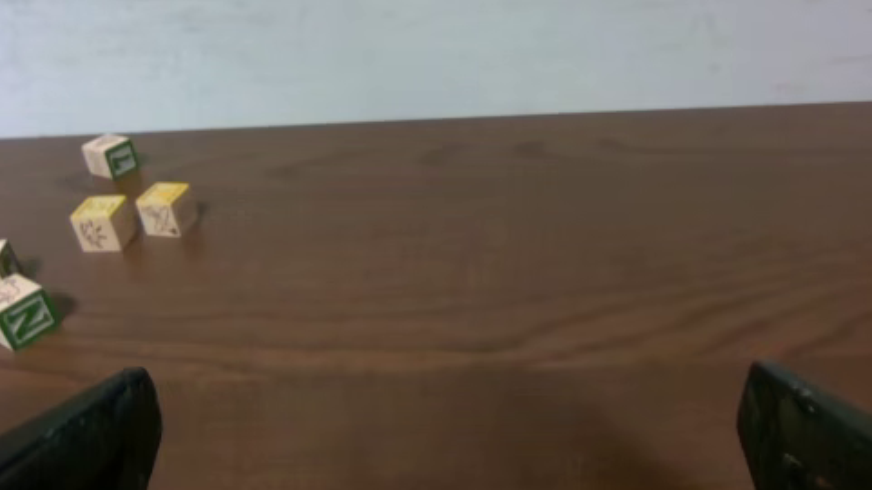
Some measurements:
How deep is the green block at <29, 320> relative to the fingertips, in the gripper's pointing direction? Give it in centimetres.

21.3 centimetres

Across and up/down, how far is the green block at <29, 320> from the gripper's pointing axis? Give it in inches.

left 9.6 inches, down 5.4 inches

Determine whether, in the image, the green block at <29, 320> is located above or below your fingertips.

above

